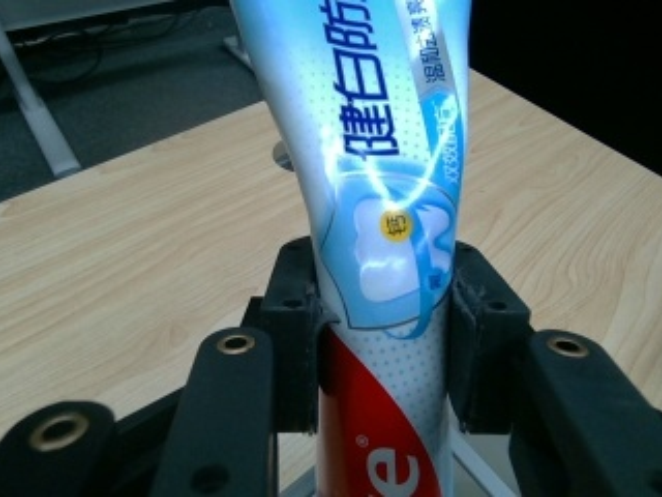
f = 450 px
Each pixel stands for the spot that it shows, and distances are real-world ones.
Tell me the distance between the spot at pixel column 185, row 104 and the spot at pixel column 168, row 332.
roughly 1.366 m

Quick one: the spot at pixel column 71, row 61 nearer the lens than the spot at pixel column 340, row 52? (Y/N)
N

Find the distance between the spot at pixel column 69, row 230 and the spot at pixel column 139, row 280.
roughly 0.072 m

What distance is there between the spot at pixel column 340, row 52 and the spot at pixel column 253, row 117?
roughly 0.356 m

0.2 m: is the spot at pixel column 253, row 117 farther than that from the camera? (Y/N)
Y

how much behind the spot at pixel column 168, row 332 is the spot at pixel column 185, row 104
roughly 1.202 m

